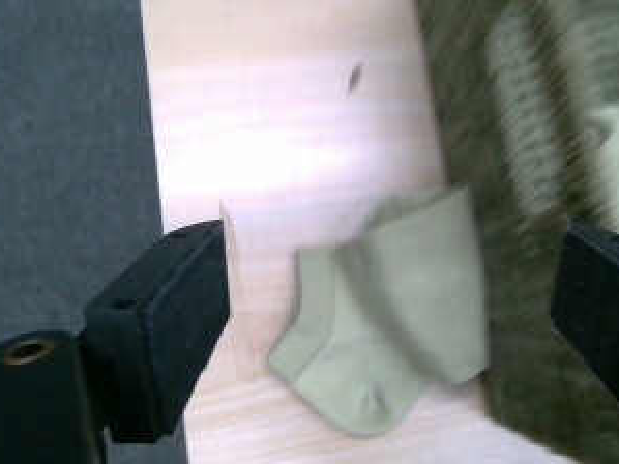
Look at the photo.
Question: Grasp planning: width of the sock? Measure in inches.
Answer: 4.5 inches.

